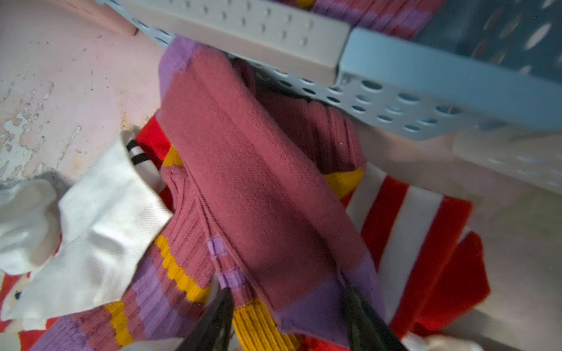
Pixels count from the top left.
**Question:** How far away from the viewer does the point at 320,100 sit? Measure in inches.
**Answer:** Around 4.6 inches.

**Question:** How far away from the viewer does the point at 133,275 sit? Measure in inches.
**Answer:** Around 5.4 inches.

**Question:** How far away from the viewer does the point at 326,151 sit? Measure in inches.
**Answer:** Around 4.3 inches.

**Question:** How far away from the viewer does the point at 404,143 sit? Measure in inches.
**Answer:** Around 5.1 inches.

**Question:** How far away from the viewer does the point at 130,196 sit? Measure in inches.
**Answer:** Around 5.3 inches.

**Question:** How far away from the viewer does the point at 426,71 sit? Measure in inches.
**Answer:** Around 2.0 inches.

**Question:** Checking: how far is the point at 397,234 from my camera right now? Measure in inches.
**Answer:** I'd estimate 4.1 inches.

